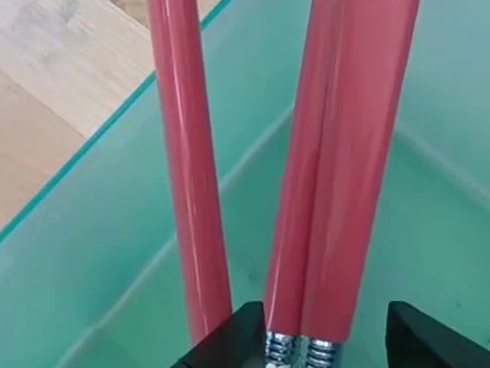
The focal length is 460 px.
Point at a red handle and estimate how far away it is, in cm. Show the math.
Position in the image: (378, 14)
Endpoints: (321, 157), (384, 169)
Apparent size = √((384 − 321)² + (169 − 157)²) = 64 px
Real size ≈ 1.4 cm
Distance from the camera = focal length × real size / apparent size = 460 × 1.4 / 64 = 10.1 cm
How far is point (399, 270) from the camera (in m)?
0.16
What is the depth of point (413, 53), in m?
0.17
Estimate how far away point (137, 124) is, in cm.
16.8
